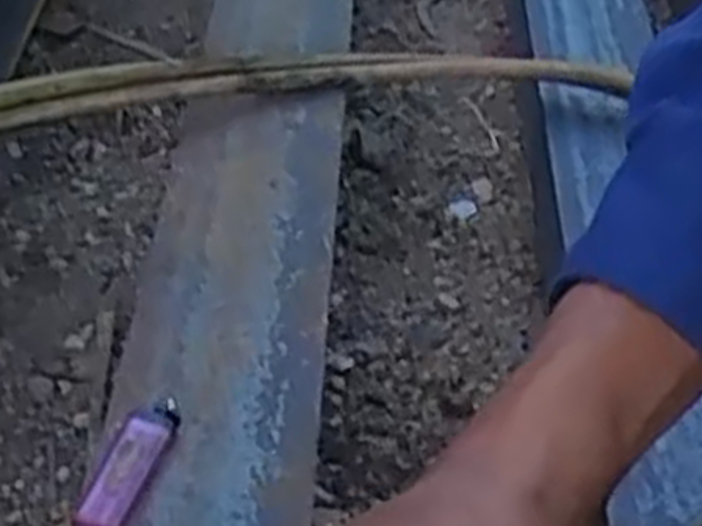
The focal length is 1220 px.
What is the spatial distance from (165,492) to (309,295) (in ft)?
0.478

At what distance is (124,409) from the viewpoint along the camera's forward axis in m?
0.561

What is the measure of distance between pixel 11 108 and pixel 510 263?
341 mm

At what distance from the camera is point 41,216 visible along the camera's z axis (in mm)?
798

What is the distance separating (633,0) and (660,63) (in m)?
0.648

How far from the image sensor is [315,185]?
27.96 inches

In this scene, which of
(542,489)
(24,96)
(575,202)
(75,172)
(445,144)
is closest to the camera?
(542,489)

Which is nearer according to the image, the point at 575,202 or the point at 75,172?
the point at 575,202

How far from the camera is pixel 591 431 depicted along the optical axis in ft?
1.003

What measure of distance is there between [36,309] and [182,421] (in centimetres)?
20.7

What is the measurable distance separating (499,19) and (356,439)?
0.518 m

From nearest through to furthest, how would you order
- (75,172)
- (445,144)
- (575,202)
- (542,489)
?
(542,489)
(575,202)
(75,172)
(445,144)

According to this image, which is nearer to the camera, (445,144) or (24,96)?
(24,96)

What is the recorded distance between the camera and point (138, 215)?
812mm

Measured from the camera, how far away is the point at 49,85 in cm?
68.3

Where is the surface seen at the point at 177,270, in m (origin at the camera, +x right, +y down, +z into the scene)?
(-0.091, 0.004, 0.646)

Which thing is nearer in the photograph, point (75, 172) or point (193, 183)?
point (193, 183)

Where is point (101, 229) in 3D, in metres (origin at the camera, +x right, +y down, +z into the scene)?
(-0.163, -0.022, 0.798)

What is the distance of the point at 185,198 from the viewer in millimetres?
688

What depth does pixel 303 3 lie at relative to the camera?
0.893 metres

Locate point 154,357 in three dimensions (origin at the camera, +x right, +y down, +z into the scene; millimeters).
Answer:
(-96, 46, 594)

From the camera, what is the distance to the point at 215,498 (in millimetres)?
535

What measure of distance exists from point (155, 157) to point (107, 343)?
0.198 m
